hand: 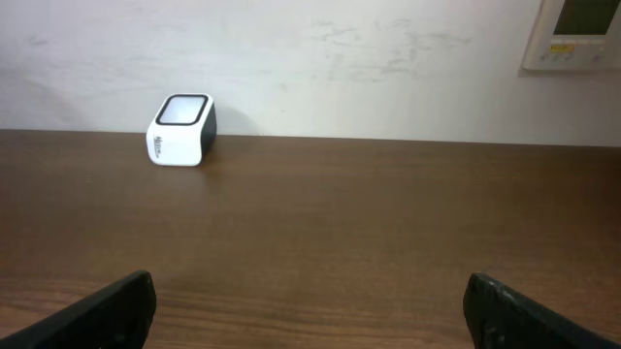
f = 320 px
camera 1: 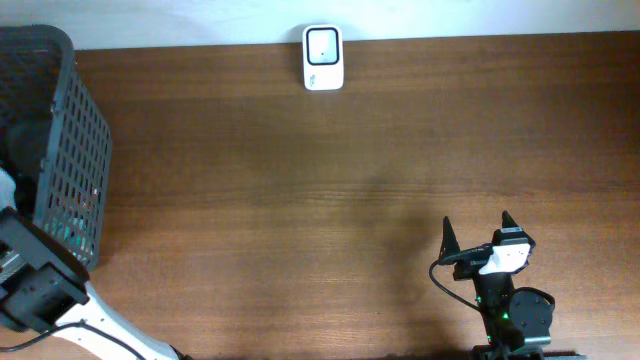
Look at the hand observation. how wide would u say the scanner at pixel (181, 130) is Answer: The scanner at pixel (181, 130): about 12 cm.
